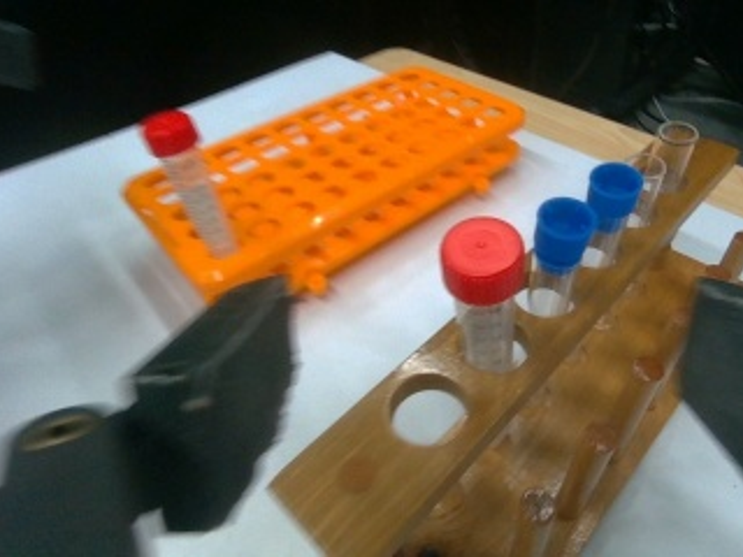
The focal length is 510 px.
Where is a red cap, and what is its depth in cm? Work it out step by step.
Pixel: (481, 249)
Endpoints: (482, 219), (482, 305)
Apparent size = 305 - 219 = 86 px
Actual size ≈ 2.2 cm
Depth = focal length * actual size / apparent size = 510 * 2.2 / 86 = 13.0 cm
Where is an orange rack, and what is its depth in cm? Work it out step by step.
Pixel: (340, 172)
Endpoints: (171, 257), (520, 117)
Apparent size = sqrt((520 - 171)^2 + (257 - 117)^2) = 376 px
Actual size ≈ 23.3 cm
Depth = focal length * actual size / apparent size = 510 * 23.3 / 376 = 31.6 cm
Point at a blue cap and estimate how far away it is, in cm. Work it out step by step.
Pixel: (565, 216)
Endpoints: (565, 198), (565, 272)
Apparent size = 272 - 198 = 74 px
Actual size ≈ 2.1 cm
Depth = focal length * actual size / apparent size = 510 * 2.1 / 74 = 14.5 cm
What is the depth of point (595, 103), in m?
1.556
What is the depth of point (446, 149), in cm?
31.6
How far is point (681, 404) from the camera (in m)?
0.234
